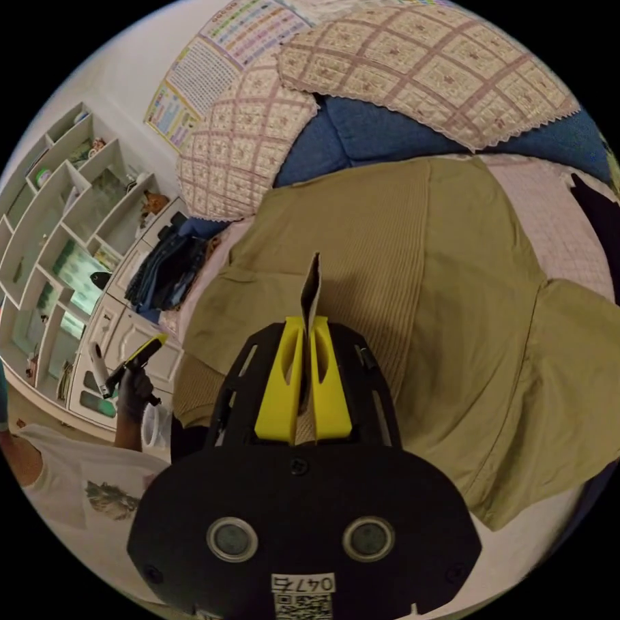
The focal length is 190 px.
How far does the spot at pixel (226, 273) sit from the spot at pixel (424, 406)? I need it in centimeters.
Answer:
around 60.2 cm
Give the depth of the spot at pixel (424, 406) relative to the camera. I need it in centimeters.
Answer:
around 17.0 cm
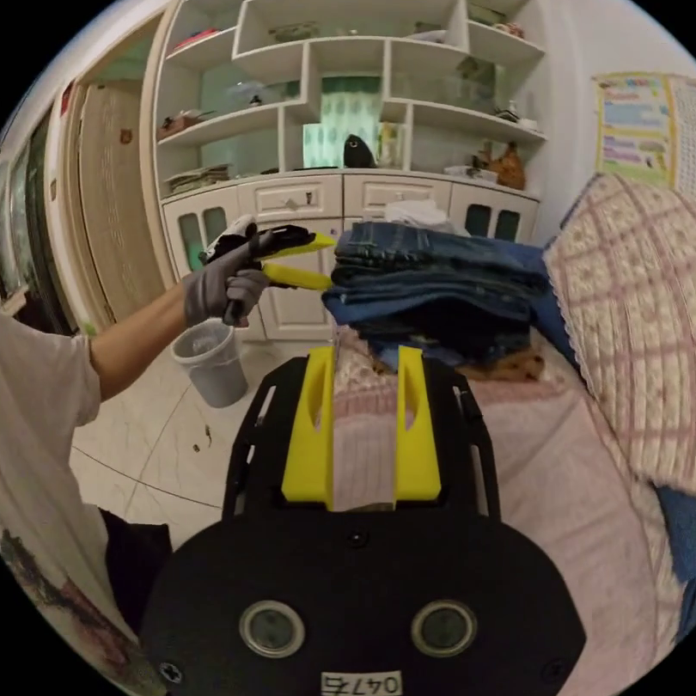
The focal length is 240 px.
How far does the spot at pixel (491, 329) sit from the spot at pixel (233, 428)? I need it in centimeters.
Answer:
around 124.2 cm
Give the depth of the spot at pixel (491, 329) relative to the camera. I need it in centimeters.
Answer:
around 46.0 cm
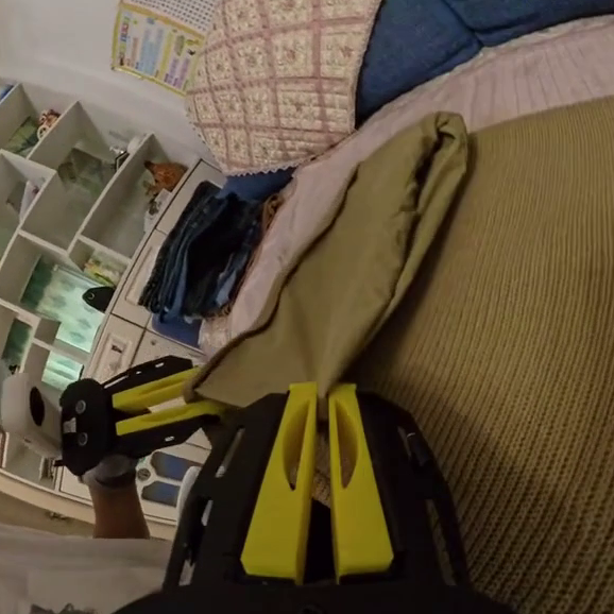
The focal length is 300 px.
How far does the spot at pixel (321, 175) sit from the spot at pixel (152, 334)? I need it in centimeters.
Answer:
around 129.8 cm
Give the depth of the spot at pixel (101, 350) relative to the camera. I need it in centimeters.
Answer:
around 141.9 cm
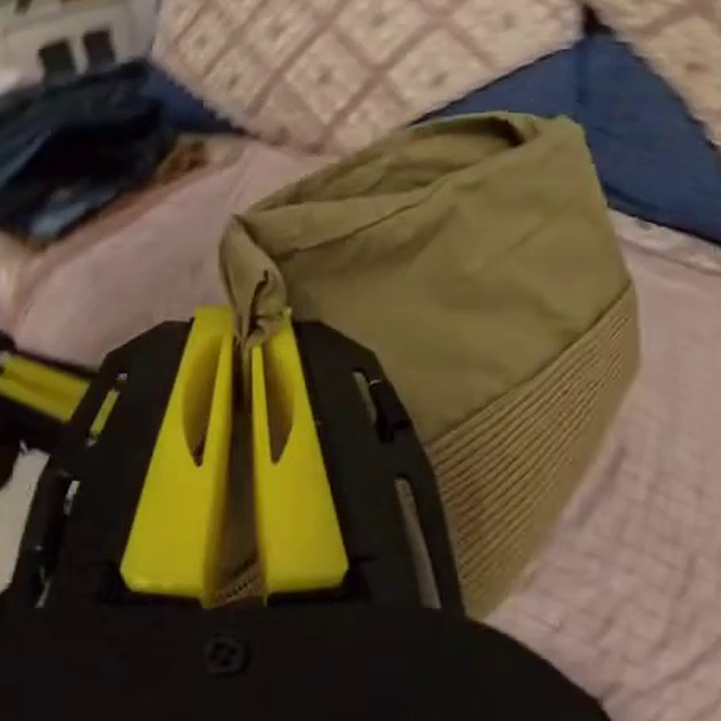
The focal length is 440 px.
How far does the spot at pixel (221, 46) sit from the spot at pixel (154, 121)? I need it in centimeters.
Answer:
around 28.4 cm
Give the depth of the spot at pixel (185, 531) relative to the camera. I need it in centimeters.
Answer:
around 6.4 cm
